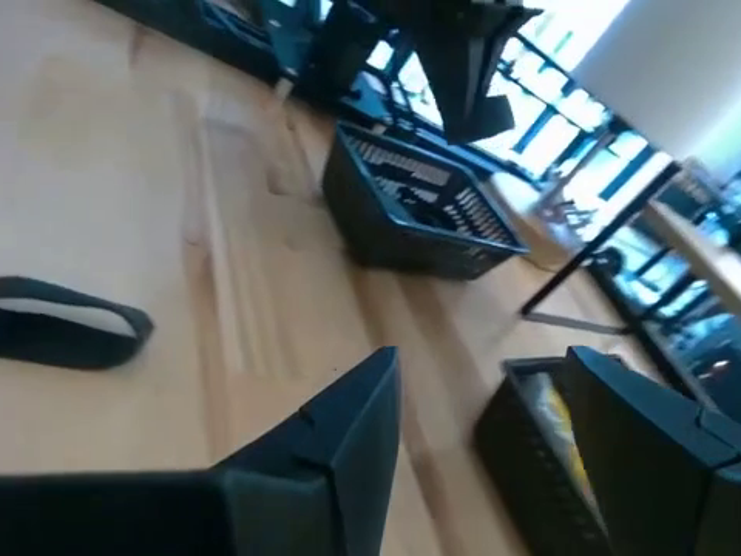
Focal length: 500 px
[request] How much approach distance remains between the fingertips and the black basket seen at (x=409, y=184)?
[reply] About 0.345 meters along the axis.
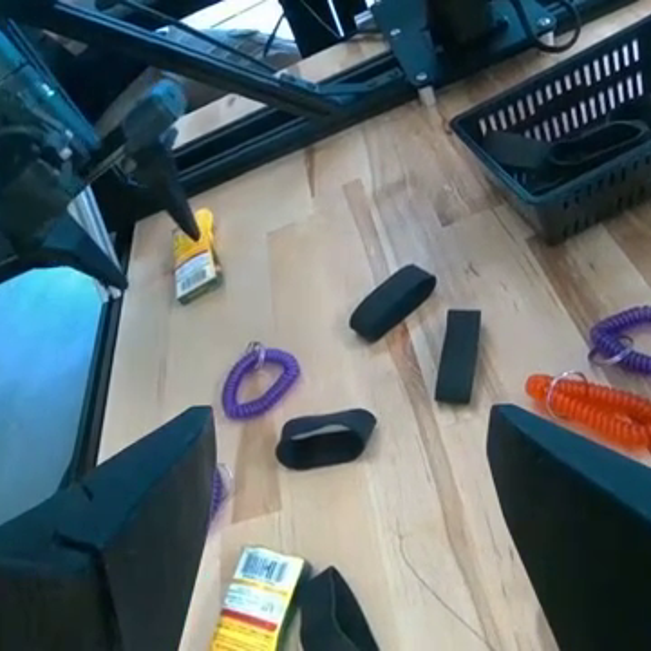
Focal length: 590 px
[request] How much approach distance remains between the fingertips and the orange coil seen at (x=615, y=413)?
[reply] About 0.148 meters along the axis.
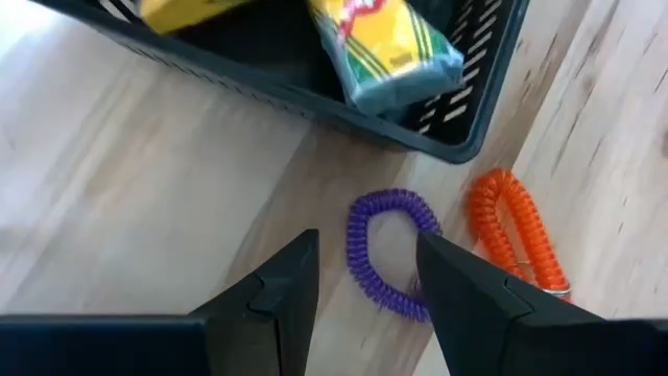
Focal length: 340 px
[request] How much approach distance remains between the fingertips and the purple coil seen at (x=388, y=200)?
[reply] About 0.035 meters along the axis.
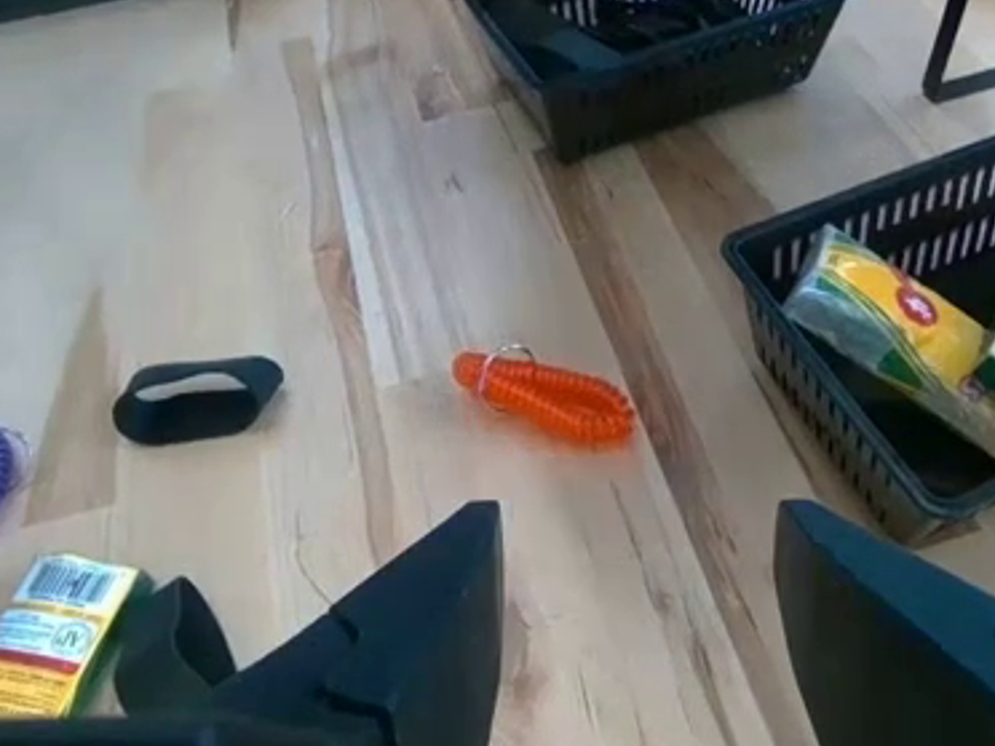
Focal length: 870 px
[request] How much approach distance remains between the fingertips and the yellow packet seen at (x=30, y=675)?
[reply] About 0.103 meters along the axis.
